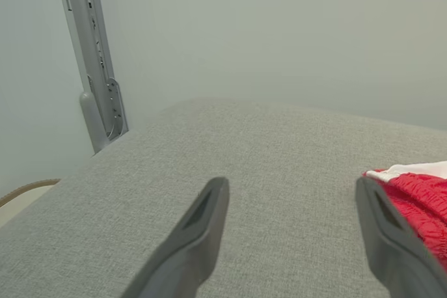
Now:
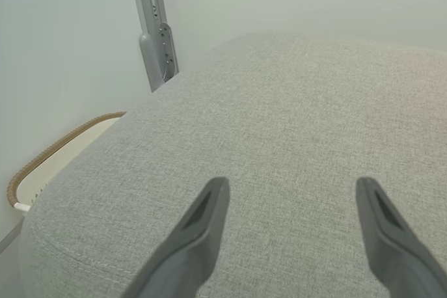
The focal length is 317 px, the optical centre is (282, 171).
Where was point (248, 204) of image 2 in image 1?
out of view
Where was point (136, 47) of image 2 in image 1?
[75, 106]
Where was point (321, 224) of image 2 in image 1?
out of view
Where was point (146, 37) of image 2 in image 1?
[87, 95]
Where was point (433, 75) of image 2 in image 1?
[371, 161]
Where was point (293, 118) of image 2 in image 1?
hidden
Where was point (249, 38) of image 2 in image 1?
[185, 111]
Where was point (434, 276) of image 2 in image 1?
on the gripper
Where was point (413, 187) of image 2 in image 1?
out of view
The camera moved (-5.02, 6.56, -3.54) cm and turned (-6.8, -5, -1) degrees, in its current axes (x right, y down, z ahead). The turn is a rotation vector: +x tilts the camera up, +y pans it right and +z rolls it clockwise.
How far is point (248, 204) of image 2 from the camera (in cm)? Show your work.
Same point in image 1: out of view, so can't triangulate
Depth ≈ 23.7 cm
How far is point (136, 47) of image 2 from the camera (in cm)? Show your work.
Same point in image 1: (75, 106)
Lens distortion: small
With the camera's turn undone = (75, 106) rotated by (6.8, 5, 1) degrees = (108, 67)
Disparity in x = 108 - 136 = -28 px
Pixels from centre = 108 - 282 = -174 px
Depth = (focal length * move right - pixels from centre * move ahead) / disparity = (317 * (-5.02) - (-174) * (-3.54)) / (-28) = (-1591.34 - 615.96) / (-28) = -2207.3 / (-28) = 78.8 cm
